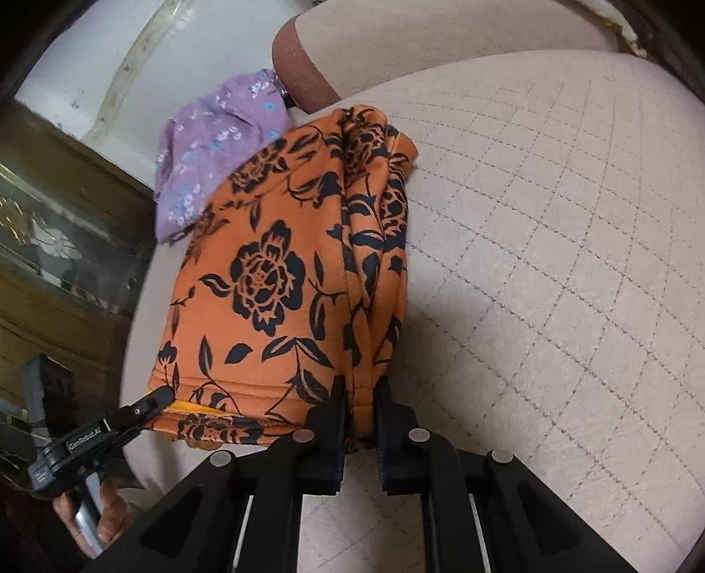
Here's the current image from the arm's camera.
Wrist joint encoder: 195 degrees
Question: Which one is closer to the lens, point column 289, row 363 or the orange black-flowered fleece garment at column 264, row 287, in this image?
Answer: Point column 289, row 363

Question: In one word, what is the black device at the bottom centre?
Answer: Gripper

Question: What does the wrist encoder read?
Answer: 195 degrees

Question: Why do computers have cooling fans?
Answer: Fans carry heat away from the components so they don't overheat.

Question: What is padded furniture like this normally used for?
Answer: Sitting or resting on

Question: What's farther from the viewpoint: point column 544, row 411 or the quilted beige sofa cushion at column 550, row 220?
Answer: The quilted beige sofa cushion at column 550, row 220

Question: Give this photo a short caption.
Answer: Black jaws reach toward a folded orange floral cloth on a beige quilted surface.

